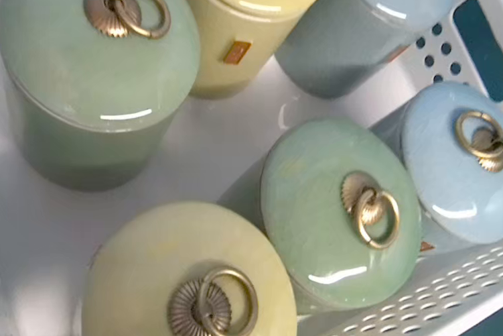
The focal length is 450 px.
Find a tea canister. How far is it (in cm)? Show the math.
Location: (98, 37)
Edge pixels: (10, 80), (198, 48)
Apparent size = √((198 - 10)² + (80 - 48)²) = 191 px
Actual size ≈ 7.3 cm
Depth = focal length · actual size / apparent size = 450 · 7.3 / 191 = 17.2 cm
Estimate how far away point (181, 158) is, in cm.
26.2
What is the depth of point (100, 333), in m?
0.14
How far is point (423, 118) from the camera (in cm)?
21.5
